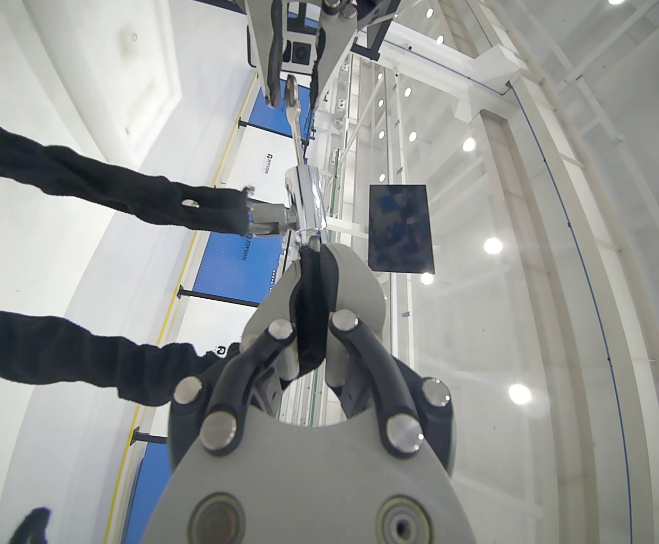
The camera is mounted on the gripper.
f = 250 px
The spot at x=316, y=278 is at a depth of 0.11 m.
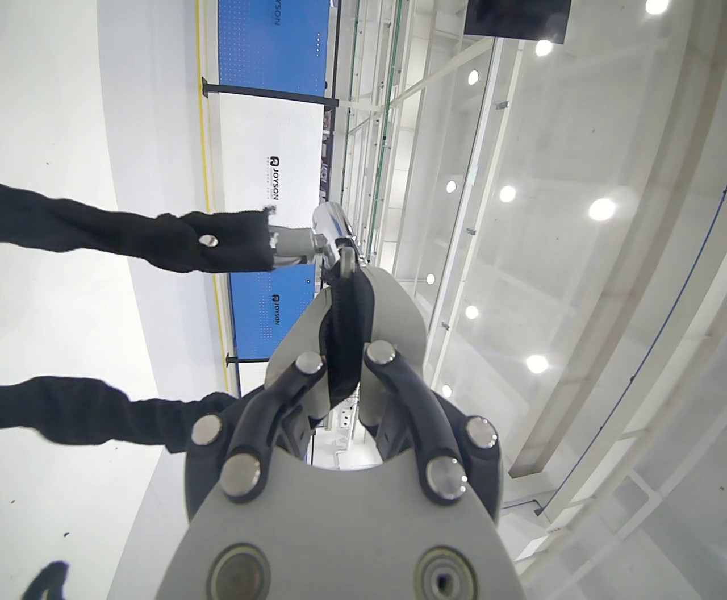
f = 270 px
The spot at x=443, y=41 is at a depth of 3.54 m.
